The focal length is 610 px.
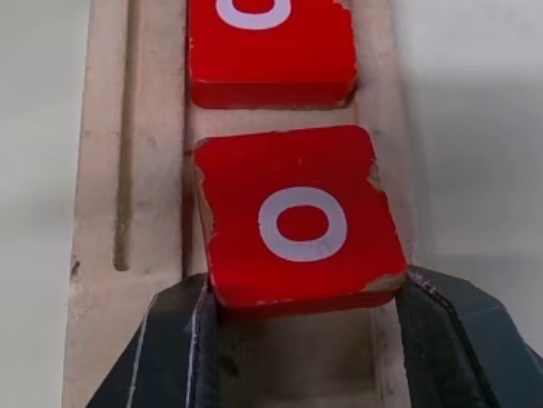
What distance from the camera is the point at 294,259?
0.298ft

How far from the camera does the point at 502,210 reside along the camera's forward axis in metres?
0.122

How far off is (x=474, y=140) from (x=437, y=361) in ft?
0.208

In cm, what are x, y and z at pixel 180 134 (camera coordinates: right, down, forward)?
(-1.7, -1.3, 11.6)

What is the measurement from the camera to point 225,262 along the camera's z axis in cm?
9.0

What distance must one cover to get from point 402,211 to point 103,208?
0.182ft

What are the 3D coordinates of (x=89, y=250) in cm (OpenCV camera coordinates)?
(-3.2, 0.8, 10.5)

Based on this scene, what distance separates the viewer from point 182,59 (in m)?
0.122

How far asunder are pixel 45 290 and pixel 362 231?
54 millimetres

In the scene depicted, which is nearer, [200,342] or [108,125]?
[200,342]

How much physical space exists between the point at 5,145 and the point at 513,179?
0.099m

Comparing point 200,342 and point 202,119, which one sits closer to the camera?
point 200,342

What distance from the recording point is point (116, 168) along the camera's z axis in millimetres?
112

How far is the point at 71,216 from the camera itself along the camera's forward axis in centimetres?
10.8

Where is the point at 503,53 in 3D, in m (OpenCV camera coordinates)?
(0.051, -0.033, 0.138)

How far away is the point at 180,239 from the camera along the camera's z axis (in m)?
0.108

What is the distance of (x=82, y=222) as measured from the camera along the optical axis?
4.20 inches

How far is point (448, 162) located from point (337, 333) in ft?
0.143

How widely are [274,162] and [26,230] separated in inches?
1.80

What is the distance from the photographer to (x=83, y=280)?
10.2 cm
